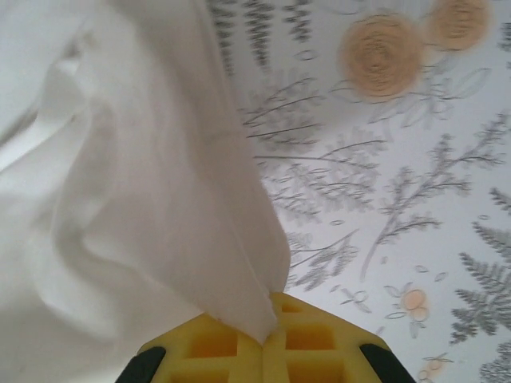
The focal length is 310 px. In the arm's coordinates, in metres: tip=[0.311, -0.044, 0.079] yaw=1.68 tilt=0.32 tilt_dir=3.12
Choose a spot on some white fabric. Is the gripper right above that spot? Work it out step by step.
White fabric: at (139, 223)
Spot straight below the gripper: (255, 250)
Offset right in the image ≈ -0.056 m
Offset up in the image ≈ 0.014 m
Image right, in the arm's axes = (cos(yaw), sin(yaw)) = (cos(1.68), sin(1.68)) = (-0.109, 0.994)
Image up, in the arm's axes = (-sin(yaw), cos(yaw)) = (-0.994, -0.109)
Move = offset right · image right + offset up · image up = -0.056 · (-0.109, 0.994) + 0.014 · (-0.994, -0.109) = (-0.008, -0.057) m
Target = tip + move = (0.311, -0.044) + (-0.008, -0.057) = (0.303, -0.101) m
Length of the move = √((-0.008)² + (-0.057)²) = 0.058 m
Lined up (within 0.02 m)? 0.058 ≥ 0.02, so no
